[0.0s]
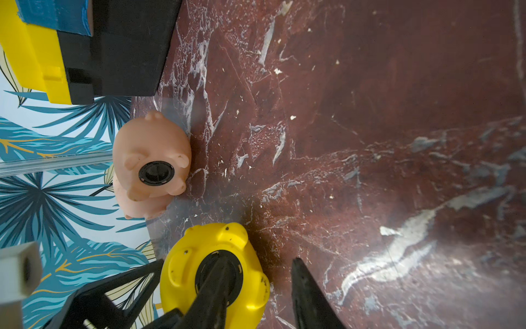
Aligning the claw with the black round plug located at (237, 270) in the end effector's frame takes 2 cm left and 7 cm down.
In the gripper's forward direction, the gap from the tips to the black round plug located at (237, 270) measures 5 cm.
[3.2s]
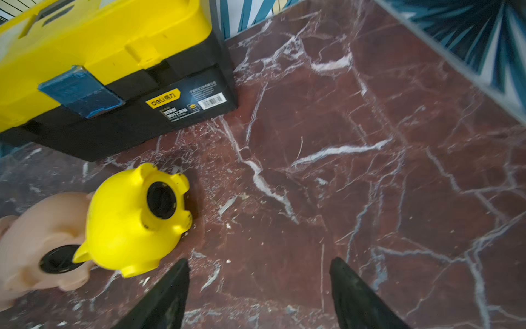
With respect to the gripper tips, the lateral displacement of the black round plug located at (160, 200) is 12 cm left.
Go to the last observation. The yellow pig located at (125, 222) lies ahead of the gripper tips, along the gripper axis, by 8 cm.
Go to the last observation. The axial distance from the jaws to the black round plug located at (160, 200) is 12 cm.
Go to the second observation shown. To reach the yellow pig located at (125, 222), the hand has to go left.
